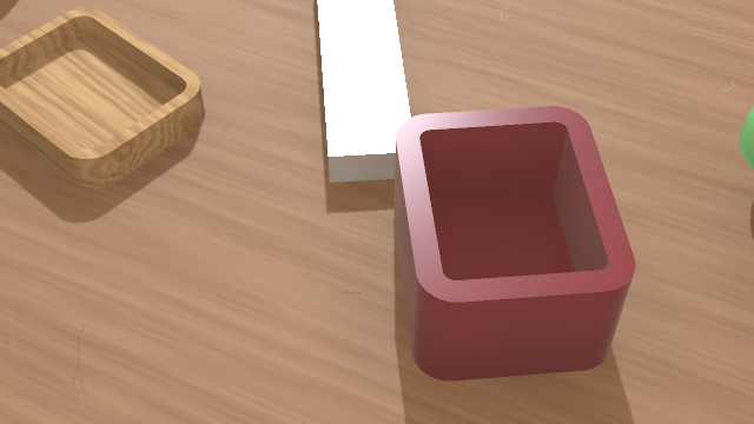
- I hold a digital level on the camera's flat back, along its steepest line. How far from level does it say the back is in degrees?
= 41
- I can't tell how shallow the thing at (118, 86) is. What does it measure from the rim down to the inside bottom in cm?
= 1.0
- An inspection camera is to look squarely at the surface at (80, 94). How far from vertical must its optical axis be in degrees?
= 0
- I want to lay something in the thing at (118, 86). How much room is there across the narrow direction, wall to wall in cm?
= 4.8
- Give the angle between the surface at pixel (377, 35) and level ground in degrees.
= 0
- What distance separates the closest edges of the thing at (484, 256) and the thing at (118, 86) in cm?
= 8.6
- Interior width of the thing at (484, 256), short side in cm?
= 4.8
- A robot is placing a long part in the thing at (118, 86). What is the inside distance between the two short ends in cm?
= 6.6
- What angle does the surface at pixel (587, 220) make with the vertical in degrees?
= 0
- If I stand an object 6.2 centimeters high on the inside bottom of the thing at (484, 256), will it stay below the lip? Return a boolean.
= false
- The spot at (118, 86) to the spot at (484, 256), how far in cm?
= 16.1
